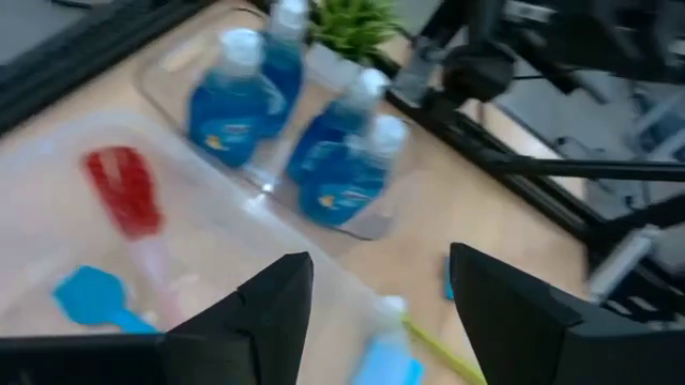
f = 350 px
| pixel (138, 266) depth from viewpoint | 31 centimetres. |
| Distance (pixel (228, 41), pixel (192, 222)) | 18 centimetres. |
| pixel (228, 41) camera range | 26 centimetres. |
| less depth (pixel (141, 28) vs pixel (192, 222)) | Pixel (192, 222). |
